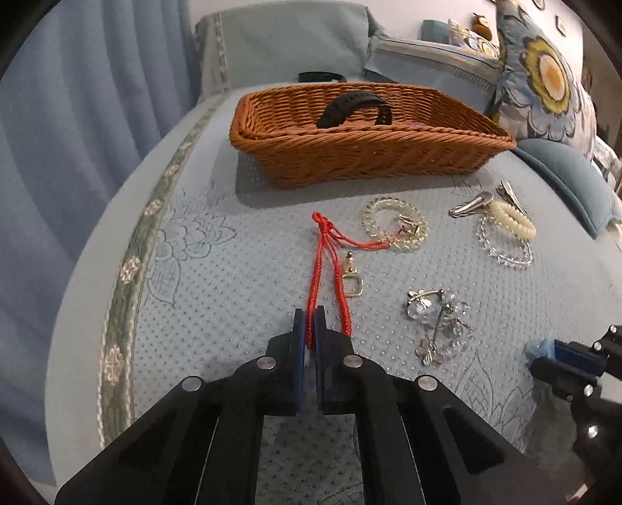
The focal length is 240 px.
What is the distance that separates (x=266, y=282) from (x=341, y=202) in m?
0.091

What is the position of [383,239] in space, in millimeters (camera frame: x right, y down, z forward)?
(51, -12, 162)

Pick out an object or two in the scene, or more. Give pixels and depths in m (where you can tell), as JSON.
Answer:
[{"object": "brown woven wicker basket", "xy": [360, 156], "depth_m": 0.178}, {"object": "braided red cord", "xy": [316, 272]}, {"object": "pale blue quilted bedspread", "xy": [233, 295], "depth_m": 0.142}, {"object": "black strap", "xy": [350, 108], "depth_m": 0.164}, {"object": "cream spiral hair tie", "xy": [512, 221]}, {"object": "clear bead bracelet", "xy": [505, 248]}]

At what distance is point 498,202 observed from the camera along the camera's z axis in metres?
0.173

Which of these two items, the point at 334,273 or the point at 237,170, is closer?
the point at 334,273

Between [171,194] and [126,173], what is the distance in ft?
1.194

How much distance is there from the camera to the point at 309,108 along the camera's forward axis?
0.906ft

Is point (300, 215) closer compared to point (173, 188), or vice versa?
point (300, 215)

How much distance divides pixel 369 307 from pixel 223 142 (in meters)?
0.308

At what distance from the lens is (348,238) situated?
0.165 meters

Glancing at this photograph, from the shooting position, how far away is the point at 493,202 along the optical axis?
165 millimetres

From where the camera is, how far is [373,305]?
5.20 inches

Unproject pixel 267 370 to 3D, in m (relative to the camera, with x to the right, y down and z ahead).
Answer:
(-0.015, 0.040, 0.076)

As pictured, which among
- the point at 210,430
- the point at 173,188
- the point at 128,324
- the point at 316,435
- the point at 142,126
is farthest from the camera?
the point at 142,126

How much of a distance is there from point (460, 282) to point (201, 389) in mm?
156

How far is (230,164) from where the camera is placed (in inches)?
9.96

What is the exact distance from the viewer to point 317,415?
0.096m

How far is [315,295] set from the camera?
0.446 ft
